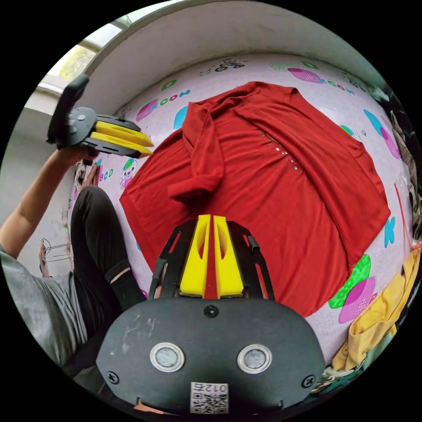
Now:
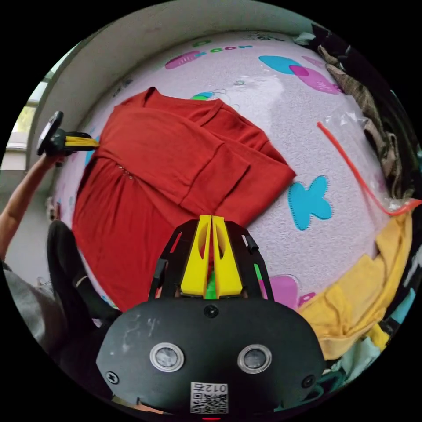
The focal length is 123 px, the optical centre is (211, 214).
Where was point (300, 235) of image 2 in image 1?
[384, 250]
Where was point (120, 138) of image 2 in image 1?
[273, 118]
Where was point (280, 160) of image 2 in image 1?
[386, 203]
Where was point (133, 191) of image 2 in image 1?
[303, 184]
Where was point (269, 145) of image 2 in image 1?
[384, 193]
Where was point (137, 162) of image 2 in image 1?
[310, 158]
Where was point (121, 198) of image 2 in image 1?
[283, 185]
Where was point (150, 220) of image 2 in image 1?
[323, 221]
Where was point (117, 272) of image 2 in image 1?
hidden
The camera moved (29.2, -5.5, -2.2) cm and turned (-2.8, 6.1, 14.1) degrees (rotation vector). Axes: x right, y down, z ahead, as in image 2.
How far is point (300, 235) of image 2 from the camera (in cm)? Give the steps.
Same point in image 1: (384, 250)
Lens distortion: too large to triangulate
Depth by eye: about 16.1 cm
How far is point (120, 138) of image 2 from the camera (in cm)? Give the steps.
Same point in image 1: (273, 118)
Lens distortion: too large to triangulate
Depth by eye: about 22.8 cm
